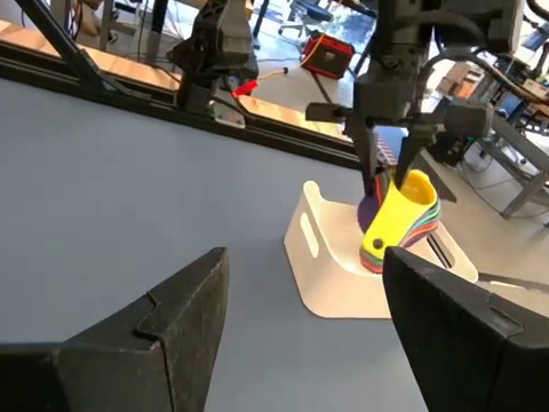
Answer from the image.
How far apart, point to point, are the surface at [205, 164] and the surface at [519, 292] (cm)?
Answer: 225.5
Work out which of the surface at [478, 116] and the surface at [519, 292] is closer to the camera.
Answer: surface at [478, 116]
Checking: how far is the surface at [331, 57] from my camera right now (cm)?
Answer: 382.0
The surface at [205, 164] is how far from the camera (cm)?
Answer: 51.7
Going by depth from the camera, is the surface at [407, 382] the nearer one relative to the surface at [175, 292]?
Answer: nope
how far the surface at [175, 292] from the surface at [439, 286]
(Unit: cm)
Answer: 5.5
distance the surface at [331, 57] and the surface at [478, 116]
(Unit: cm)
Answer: 379.3
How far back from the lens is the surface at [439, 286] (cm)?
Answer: 7.7
